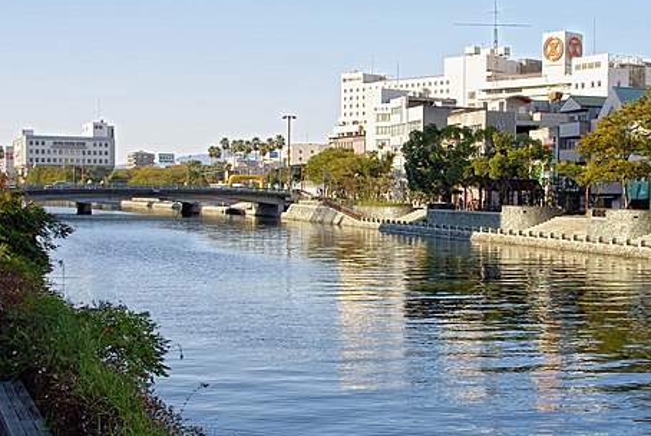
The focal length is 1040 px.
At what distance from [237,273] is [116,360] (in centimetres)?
4268

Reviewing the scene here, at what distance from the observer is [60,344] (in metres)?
13.1

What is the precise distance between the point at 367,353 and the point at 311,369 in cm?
306

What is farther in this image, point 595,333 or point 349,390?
point 595,333

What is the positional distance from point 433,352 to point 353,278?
2464 cm

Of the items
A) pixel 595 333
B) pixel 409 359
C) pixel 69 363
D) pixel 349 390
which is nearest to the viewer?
pixel 69 363

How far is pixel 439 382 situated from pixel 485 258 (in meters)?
45.0

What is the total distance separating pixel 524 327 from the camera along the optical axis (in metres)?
34.1

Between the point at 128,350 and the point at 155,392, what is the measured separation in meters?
7.22

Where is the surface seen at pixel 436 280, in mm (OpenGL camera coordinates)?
(5594, -3145, -51984)

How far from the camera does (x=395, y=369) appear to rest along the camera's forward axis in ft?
85.7

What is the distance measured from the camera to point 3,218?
33.4 m

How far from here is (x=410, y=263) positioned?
211 ft

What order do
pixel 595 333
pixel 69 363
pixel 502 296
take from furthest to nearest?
1. pixel 502 296
2. pixel 595 333
3. pixel 69 363

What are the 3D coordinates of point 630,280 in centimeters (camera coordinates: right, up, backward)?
(1554, -319, -5182)

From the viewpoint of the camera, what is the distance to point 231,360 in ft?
90.2

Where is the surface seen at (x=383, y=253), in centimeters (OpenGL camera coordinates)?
(417, -252, -7429)

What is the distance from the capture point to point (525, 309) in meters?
39.4

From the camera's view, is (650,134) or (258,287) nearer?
(258,287)

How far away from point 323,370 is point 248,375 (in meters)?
1.91

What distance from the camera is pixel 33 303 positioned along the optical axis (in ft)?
57.3

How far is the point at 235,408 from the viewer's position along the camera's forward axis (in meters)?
21.2
